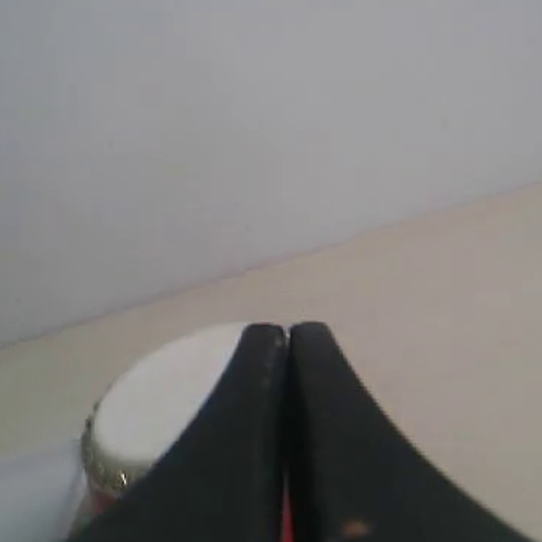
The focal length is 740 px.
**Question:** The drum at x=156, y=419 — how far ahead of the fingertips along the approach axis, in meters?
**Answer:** 0.185

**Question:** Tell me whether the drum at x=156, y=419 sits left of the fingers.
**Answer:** Yes.

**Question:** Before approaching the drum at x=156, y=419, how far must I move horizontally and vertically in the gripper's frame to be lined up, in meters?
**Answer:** 0.058 left, 0.157 down

